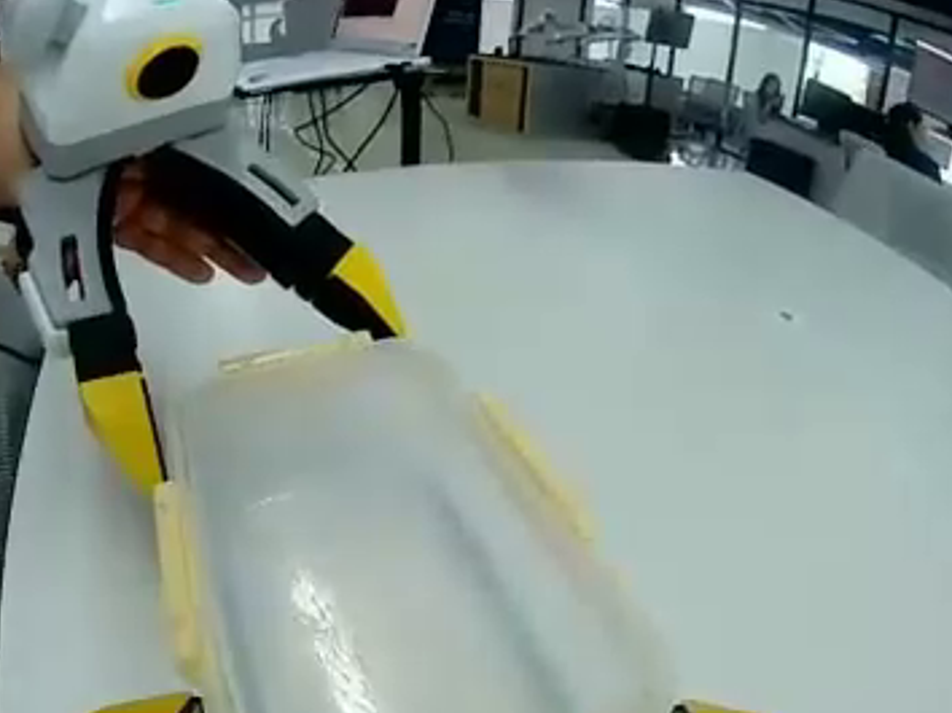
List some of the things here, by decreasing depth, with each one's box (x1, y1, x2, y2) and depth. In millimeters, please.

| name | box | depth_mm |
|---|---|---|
| computer monitor | [645, 8, 697, 48] | 3529 |
| computer monitor | [799, 78, 885, 143] | 3122 |

